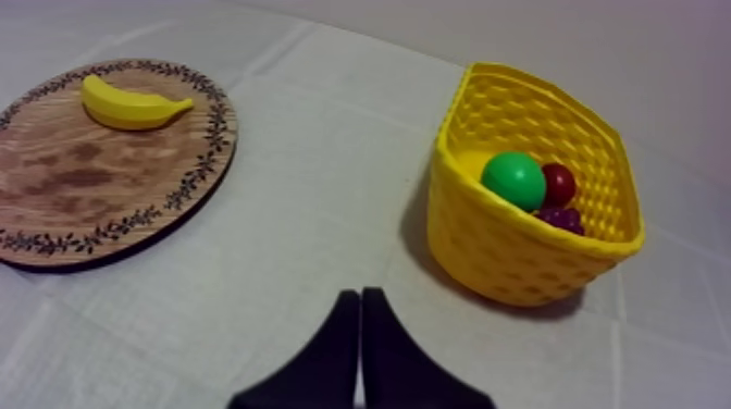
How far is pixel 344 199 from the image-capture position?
367 millimetres

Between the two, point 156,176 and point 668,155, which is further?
point 668,155

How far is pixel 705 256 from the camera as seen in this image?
44.9 cm

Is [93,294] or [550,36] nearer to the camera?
[93,294]

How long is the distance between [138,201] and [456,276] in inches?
10.31

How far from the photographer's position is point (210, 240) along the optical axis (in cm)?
30.6

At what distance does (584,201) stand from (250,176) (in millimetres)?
321

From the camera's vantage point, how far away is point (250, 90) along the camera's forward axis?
44.9 cm

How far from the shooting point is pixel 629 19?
1.640 ft

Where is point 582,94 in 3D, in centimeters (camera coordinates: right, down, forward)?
(31.9, -17.5, 58.7)

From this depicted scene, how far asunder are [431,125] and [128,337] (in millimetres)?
376

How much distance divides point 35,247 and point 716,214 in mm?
872

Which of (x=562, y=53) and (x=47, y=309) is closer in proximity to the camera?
(x=47, y=309)

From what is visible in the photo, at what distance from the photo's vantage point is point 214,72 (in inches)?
18.10

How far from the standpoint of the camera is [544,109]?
413 millimetres

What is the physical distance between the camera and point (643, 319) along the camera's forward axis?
35.0 centimetres

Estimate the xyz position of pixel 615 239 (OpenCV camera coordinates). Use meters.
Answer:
(0.197, 0.028, 0.312)
